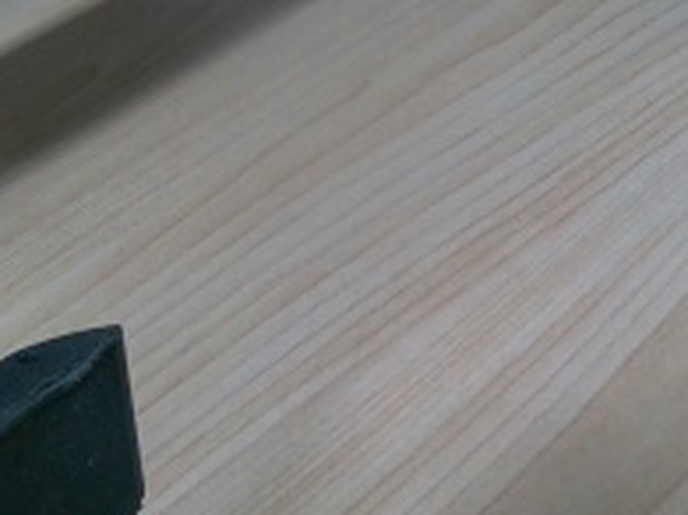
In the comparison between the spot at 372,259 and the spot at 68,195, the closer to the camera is the spot at 372,259.
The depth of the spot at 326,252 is 18 centimetres.
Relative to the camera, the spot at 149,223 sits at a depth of 21 centimetres.
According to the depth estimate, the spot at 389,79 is 23 centimetres from the camera.
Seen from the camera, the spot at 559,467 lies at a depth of 13 centimetres.
